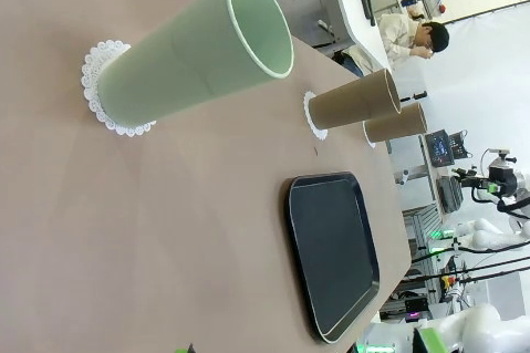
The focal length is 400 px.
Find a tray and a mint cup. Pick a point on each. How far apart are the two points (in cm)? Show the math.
Tray: pixel (334, 251), depth: about 69.7 cm
Mint cup: pixel (200, 52), depth: about 25.2 cm
Difference across the image: about 22.4 cm
Depth difference = 69.7 - 25.2 = 44.5 cm
Total distance = sqrt(difference across the image^2 + depth difference^2) = sqrt(22.4^2 + 44.5^2) = 49.8 cm
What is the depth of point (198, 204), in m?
0.408
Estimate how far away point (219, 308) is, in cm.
40.3
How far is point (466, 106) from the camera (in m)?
3.451
